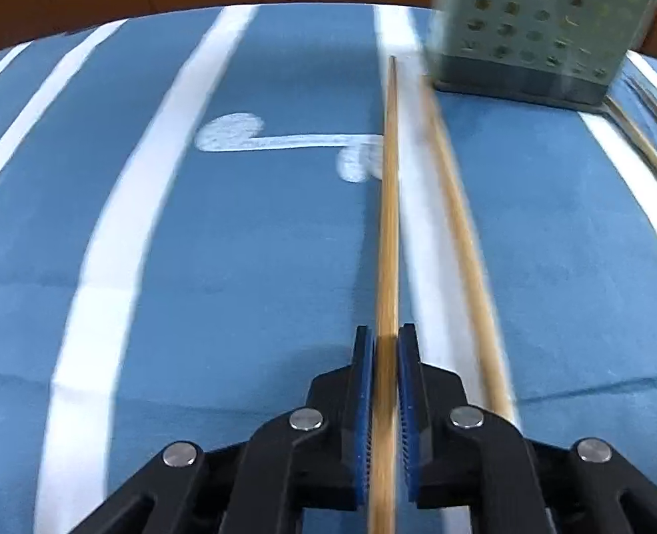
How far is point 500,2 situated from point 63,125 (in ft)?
0.88

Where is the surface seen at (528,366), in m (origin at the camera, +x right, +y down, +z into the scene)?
(0.067, 0.035, 0.125)

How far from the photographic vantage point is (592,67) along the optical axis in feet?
0.63

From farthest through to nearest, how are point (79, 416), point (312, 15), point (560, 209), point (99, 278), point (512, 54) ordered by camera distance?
1. point (312, 15)
2. point (512, 54)
3. point (560, 209)
4. point (99, 278)
5. point (79, 416)

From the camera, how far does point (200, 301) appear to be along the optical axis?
0.14 metres

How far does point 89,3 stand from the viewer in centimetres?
101.9

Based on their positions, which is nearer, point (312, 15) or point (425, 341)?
point (425, 341)

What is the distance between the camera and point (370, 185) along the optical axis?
17.4cm

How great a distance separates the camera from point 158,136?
19.7 centimetres

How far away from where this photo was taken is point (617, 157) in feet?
0.63

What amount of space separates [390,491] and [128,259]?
0.413 ft

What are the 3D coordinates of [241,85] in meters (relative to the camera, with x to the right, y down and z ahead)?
(-0.054, -0.106, 0.223)

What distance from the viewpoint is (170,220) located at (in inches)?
6.44

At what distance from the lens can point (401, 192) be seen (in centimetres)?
17.2

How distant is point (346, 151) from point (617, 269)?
136 mm

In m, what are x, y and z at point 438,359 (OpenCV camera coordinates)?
(0.035, 0.030, 0.129)

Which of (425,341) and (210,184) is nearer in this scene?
(425,341)

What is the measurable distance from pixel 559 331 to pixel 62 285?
19.5 centimetres

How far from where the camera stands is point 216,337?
5.28 inches

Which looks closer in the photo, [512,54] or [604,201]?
[604,201]

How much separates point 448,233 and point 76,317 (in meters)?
0.15

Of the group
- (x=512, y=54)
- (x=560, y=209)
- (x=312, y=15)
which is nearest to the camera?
(x=560, y=209)
